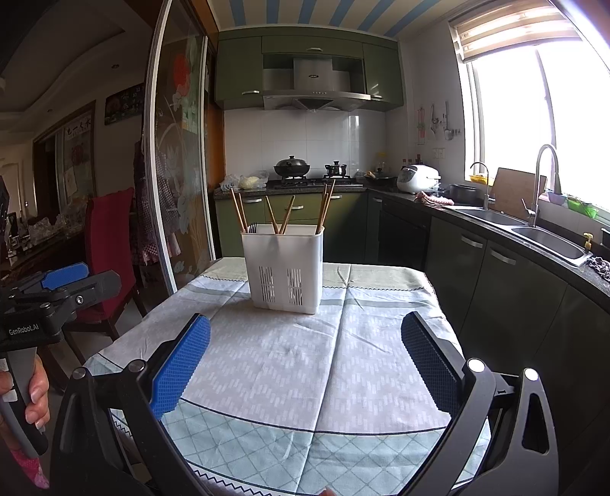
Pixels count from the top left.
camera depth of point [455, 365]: 6.6 cm
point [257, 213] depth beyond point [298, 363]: 152.8 cm
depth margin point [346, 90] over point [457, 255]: 113.5 cm
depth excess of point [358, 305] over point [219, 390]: 18.8 cm
